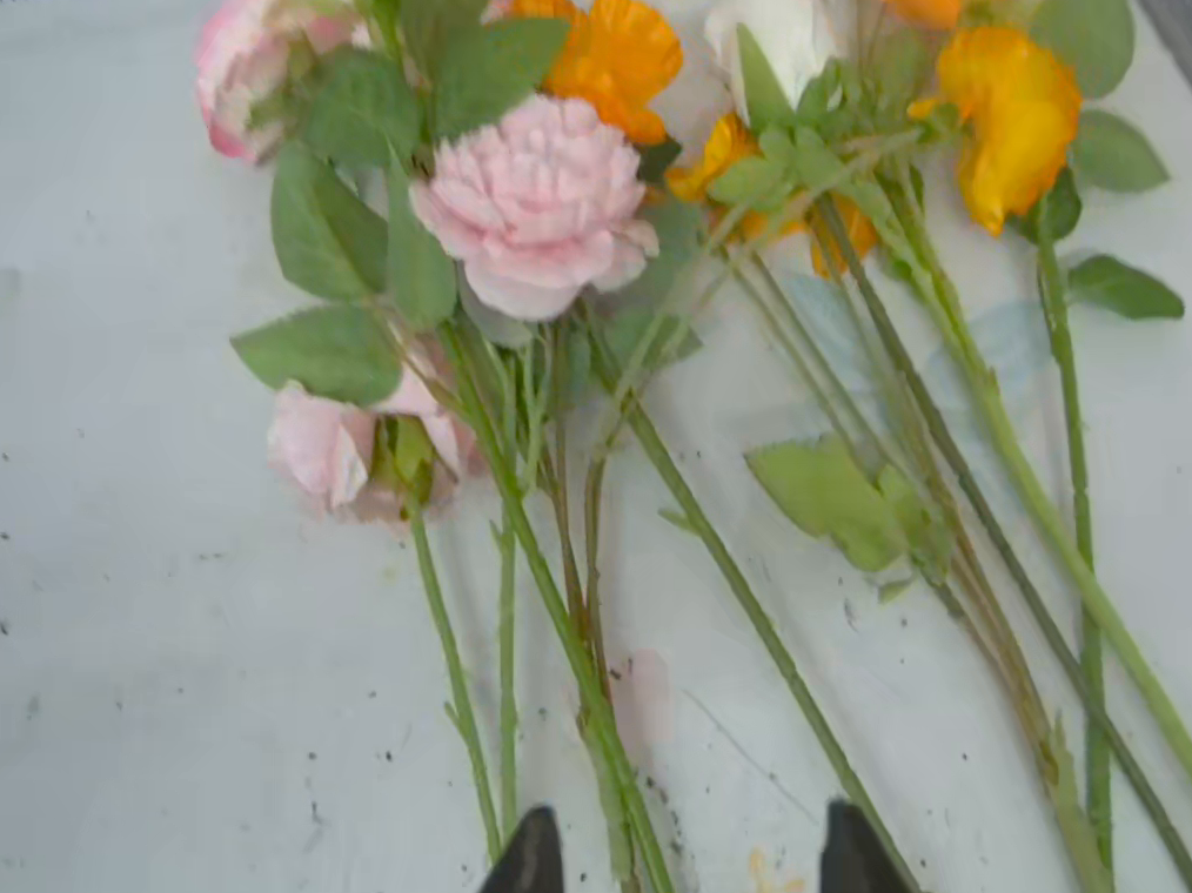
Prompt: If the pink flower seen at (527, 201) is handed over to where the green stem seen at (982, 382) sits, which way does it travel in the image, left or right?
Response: right

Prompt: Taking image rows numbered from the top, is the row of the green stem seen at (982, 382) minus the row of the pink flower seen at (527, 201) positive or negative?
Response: positive

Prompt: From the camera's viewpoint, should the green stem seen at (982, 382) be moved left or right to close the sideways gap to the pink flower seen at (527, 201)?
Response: left

